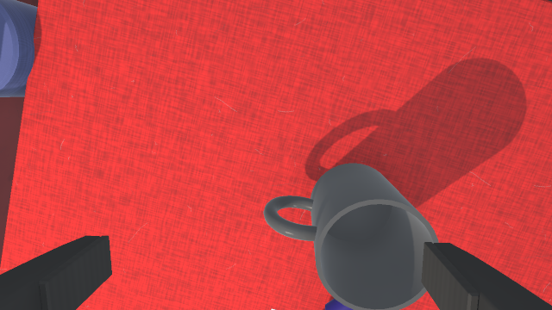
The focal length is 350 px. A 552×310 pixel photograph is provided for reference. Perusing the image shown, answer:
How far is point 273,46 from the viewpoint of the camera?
29.4 cm

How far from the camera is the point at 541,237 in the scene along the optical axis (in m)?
0.308

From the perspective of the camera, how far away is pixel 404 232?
0.269 metres

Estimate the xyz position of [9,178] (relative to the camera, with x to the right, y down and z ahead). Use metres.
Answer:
(-0.326, 0.029, 0.433)

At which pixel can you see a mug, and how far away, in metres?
(362, 238), 0.315 metres

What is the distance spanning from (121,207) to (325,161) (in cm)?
19.2

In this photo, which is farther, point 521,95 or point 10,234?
point 10,234

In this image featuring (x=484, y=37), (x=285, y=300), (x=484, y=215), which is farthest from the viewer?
(x=285, y=300)

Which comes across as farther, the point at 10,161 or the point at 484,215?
the point at 10,161

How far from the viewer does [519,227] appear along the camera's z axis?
30.8 centimetres

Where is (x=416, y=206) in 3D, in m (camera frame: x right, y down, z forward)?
(0.123, 0.045, 0.310)

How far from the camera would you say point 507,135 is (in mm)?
295

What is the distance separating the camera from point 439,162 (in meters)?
0.302

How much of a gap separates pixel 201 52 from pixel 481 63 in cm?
22.9

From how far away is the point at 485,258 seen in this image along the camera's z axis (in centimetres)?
31.5

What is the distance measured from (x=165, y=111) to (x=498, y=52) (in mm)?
279

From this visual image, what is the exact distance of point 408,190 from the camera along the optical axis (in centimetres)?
30.8

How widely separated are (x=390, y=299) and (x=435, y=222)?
0.114 metres
